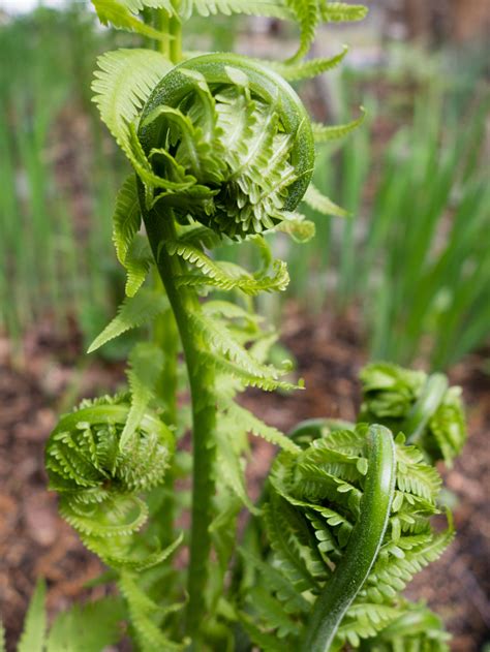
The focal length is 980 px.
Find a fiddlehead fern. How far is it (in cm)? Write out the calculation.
Location: (228, 191)
Edges: (195, 629), (224, 55)
Apparent span = sqrt((224 - 195)^2 + (629 - 55)^2) = 575 px
Actual span: about 12.2 cm
Depth = focal length * actual span / apparent span = 980 * 12.2 / 575 = 20.8 cm
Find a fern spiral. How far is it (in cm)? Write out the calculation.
Location: (225, 145)
Edges: (180, 64), (271, 227)
Apparent span = sqrt((271 - 180)^2 + (227 - 64)^2) = 187 px
Actual span: about 3.9 cm
Depth = focal length * actual span / apparent span = 980 * 3.9 / 187 = 20.4 cm
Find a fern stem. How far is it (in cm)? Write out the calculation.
Location: (200, 415)
Edges: (172, 217), (196, 648)
Apparent span = sqrt((196 - 172)^2 + (648 - 217)^2) = 432 px
Actual span: about 11.6 cm
Depth = focal length * actual span / apparent span = 980 * 11.6 / 432 = 26.3 cm
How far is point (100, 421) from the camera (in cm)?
24.2
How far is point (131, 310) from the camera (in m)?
0.246
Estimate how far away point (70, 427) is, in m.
0.244
